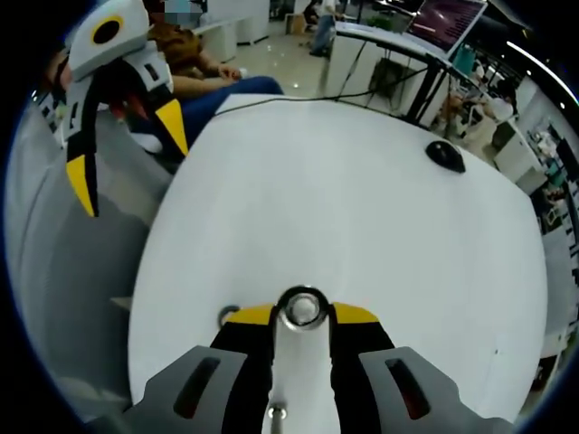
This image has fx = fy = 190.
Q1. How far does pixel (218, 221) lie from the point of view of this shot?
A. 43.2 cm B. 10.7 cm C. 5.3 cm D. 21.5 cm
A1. D

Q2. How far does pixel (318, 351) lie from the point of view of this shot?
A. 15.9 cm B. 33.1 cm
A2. A

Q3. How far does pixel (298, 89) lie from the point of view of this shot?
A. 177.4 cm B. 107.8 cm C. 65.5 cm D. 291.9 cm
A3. A

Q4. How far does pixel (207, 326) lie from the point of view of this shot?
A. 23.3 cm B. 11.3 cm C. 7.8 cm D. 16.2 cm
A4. D

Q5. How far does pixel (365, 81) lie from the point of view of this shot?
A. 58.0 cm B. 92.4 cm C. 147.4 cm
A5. C

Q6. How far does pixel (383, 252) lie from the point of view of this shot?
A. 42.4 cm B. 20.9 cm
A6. B

